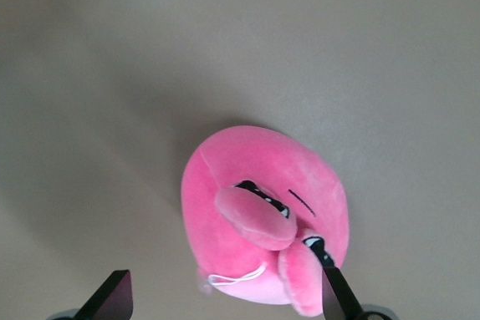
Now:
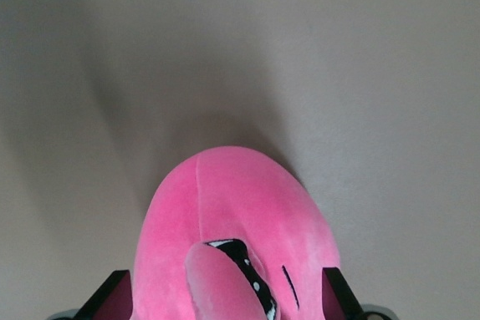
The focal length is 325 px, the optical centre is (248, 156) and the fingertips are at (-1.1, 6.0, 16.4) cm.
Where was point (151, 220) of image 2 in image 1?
[186, 203]
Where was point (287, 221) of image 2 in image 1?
[279, 159]
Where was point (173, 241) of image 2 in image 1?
[205, 205]
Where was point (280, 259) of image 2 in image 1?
[285, 185]
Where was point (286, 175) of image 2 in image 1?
[269, 131]
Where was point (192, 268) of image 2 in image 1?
[220, 203]
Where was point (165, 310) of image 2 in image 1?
[221, 253]
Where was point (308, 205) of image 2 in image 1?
[293, 144]
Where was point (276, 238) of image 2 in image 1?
[275, 172]
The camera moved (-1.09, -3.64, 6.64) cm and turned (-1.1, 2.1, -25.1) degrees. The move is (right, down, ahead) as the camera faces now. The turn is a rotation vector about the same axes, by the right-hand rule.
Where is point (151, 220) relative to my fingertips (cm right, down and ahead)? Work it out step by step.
Same point in image 1: (186, 203)
Lens distortion: small
Without the rotation = (186, 203) rotated by (1.1, -2.1, 25.1) degrees = (161, 164)
Parallax in y = 164 − 220 = -56 px
Pixels from centre = 164 − 156 = 8 px
Depth = (focal length × move down − pixels from centre × move ahead) ÷ parallax = (325 × (-3.64) − 8 × 6.64) ÷ (-56) = (-1183 − 53.12) ÷ (-56) = -1236.12 ÷ (-56) = 22.1 cm
Right of the camera = (x − centre x) × depth ÷ focal length = (151 − 248) × 22.1 ÷ 325 = -6.6 cm
Down from the camera = (y − centre y) × depth ÷ focal length = (220 − 156) × 22.1 ÷ 325 = 4.4 cm
Offset = (right, down, depth) − fingertips = (-6.6, 4.4, 22.1) − (-1.1, 6.0, 16.4) = (-5.5, -1.6, 5.7) cm
Between the fingers? no
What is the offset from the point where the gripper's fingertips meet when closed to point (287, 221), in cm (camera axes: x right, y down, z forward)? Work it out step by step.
Same point in image 1: (279, 159)
Lens distortion: small
Without the rotation = (279, 159) rotated by (1.1, -2.1, 25.1) degrees = (265, 163)
Parallax in y = 163 − 221 = -58 px
Pixels from centre = 163 − 156 = 7 px
Depth = (focal length × move down − pixels from centre × move ahead) ÷ parallax = (325 × (-3.64) − 7 × 6.64) ÷ (-58) = (-1183 − 46.48) ÷ (-58) = -1229.48 ÷ (-58) = 21.2 cm
Right of the camera = (x − centre x) × depth ÷ focal length = (287 − 248) × 21.2 ÷ 325 = 2.5 cm
Down from the camera = (y − centre y) × depth ÷ focal length = (221 − 156) × 21.2 ÷ 325 = 4.2 cm
Offset = (right, down, depth) − fingertips = (2.5, 4.2, 21.2) − (-1.1, 6.0, 16.4) = (3.6, -1.8, 4.8) cm
Between the fingers? no
